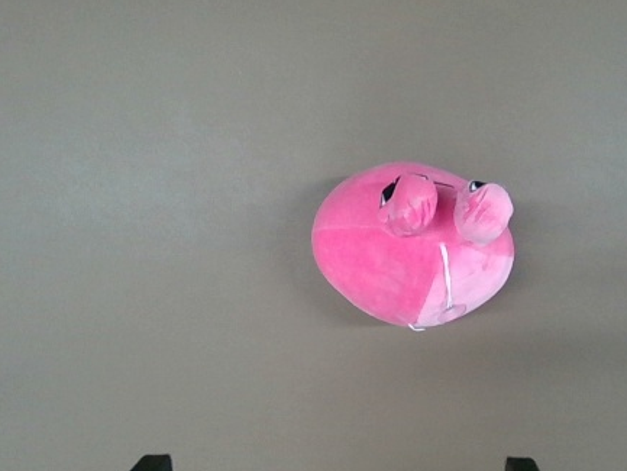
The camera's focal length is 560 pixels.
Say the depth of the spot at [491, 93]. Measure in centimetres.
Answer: That's 59.1 cm.
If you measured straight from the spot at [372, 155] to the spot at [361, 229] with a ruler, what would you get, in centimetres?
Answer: 14.0 cm or so.
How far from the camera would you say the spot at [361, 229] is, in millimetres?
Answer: 487 mm.
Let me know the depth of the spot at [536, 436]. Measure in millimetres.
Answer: Maybe 597 mm.
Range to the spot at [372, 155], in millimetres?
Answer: Roughly 600 mm from the viewpoint.
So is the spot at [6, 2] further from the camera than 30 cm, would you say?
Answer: Yes
